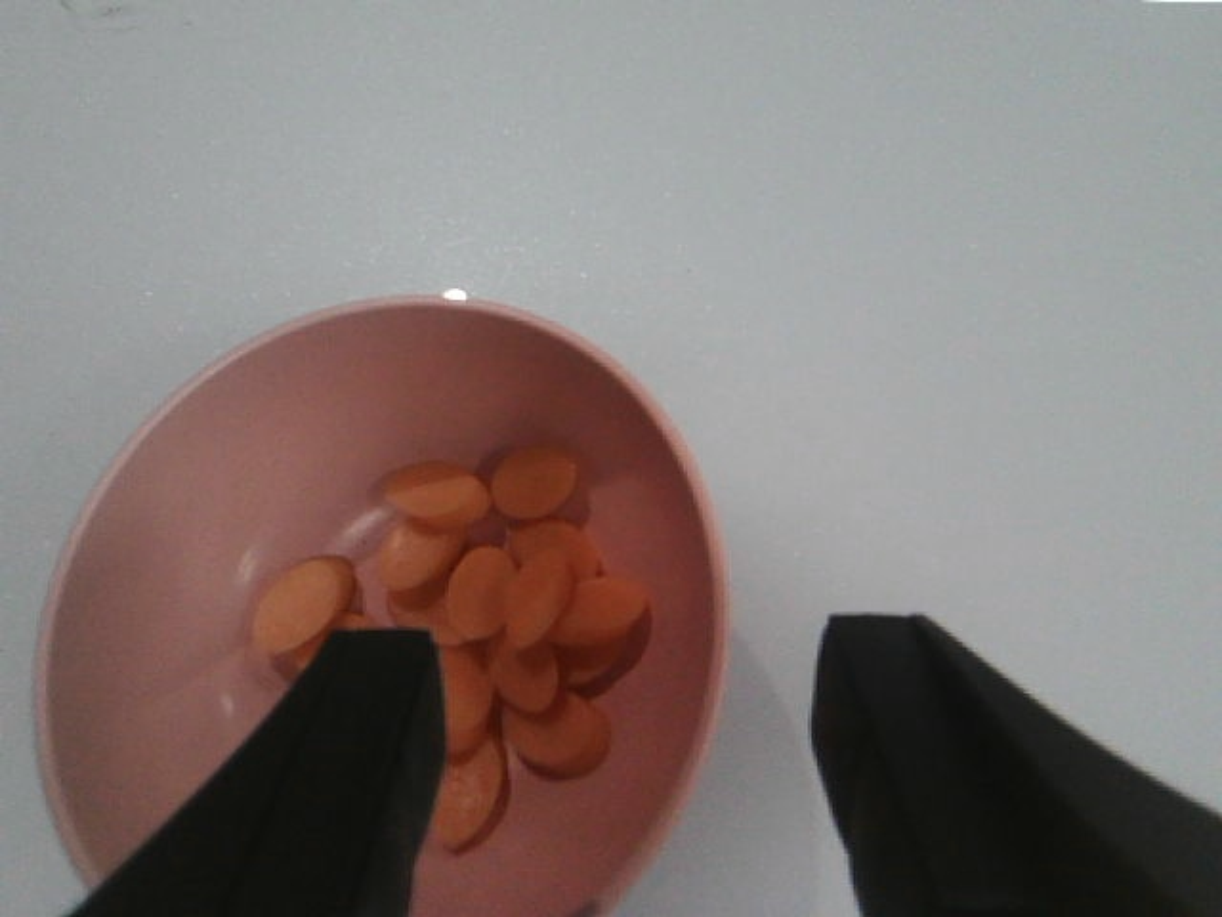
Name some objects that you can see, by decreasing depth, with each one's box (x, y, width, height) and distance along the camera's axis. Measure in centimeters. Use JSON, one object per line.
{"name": "orange carrot slice", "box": [384, 460, 107, 69], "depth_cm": 24.5}
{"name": "orange carrot slice", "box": [378, 520, 86, 70], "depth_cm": 24.4}
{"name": "orange carrot slice", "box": [491, 445, 86, 75], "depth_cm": 24.3}
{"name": "orange carrot slice", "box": [252, 556, 105, 99], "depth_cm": 24.2}
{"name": "orange carrot slice", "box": [508, 520, 93, 61], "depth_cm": 24.1}
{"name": "orange carrot slice", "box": [334, 611, 42, 19], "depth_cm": 24.0}
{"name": "pink bowl", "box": [36, 296, 690, 621], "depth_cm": 23.8}
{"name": "orange carrot slice", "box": [390, 606, 78, 40], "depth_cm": 23.8}
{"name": "orange carrot slice", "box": [445, 546, 71, 94], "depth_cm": 23.4}
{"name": "orange carrot slice", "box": [504, 548, 69, 100], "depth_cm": 22.7}
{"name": "orange carrot slice", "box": [548, 577, 101, 69], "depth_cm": 22.6}
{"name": "orange carrot slice", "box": [558, 636, 70, 52], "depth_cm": 22.4}
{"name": "orange carrot slice", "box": [439, 644, 56, 113], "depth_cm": 22.4}
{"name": "orange carrot slice", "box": [489, 638, 70, 75], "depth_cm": 22.3}
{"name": "orange carrot slice", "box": [502, 692, 98, 84], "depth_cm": 21.8}
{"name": "orange carrot slice", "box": [432, 736, 76, 116], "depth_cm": 21.8}
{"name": "orange carrot slice", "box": [552, 703, 59, 75], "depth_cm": 21.6}

